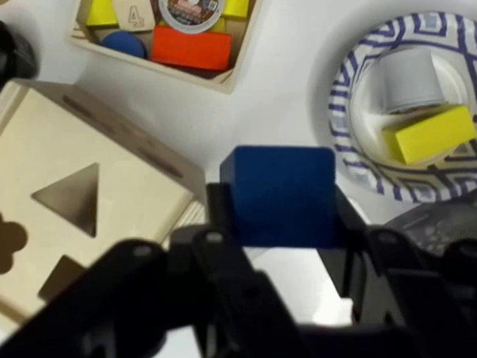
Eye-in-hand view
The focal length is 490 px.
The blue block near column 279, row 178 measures 31 millimeters across.
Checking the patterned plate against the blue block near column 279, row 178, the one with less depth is the blue block.
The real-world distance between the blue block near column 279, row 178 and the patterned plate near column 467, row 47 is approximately 328 millimeters.
